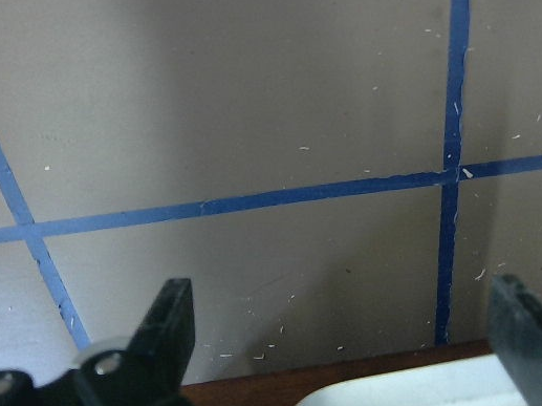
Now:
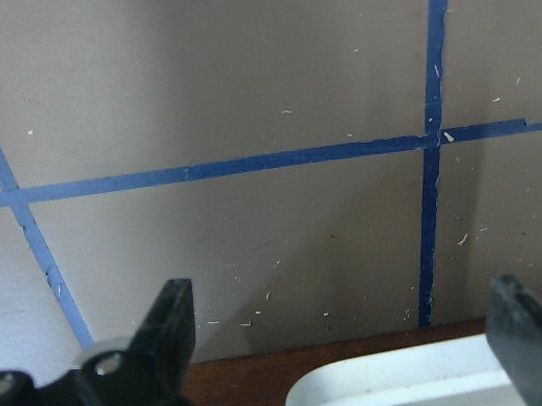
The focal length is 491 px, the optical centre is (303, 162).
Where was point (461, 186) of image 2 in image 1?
[480, 221]
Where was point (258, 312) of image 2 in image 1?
[272, 345]
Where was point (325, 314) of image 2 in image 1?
[340, 347]
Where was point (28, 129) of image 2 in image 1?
[45, 165]
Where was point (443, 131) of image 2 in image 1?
[462, 167]
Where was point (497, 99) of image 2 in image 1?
[517, 136]
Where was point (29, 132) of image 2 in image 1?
[46, 168]
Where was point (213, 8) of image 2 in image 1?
[232, 47]
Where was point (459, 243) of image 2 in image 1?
[477, 278]
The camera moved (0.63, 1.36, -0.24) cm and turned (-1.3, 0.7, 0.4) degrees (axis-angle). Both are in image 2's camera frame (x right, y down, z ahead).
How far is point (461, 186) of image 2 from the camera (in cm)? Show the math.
Match in image 1: (480, 221)
Lens distortion: small
Corrected for the turn = (480, 221) rotated by (1.3, -0.7, -0.4) degrees = (473, 208)
Parallax in y = 208 - 186 = 22 px
Pixels from centre = 208 - 162 = 46 px
Depth = (focal length * move down - pixels from centre * move ahead) / parallax = (491 * 1.36 - 46 * (-0.24)) / 22 = (667.76 - (-11.04)) / 22 = 678.8 / 22 = 30.9 cm
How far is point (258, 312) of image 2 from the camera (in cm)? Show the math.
Match in image 1: (272, 345)
Lens distortion: small
Corrected for the turn = (272, 345) rotated by (1.3, -0.7, -0.4) degrees = (267, 333)
Parallax in y = 333 - 312 = 21 px
Pixels from centre = 333 - 162 = 171 px
Depth = (focal length * move down - pixels from centre * move ahead) / parallax = (491 * 1.36 - 171 * (-0.24)) / 21 = (667.76 - (-41.04)) / 21 = 708.8 / 21 = 33.8 cm
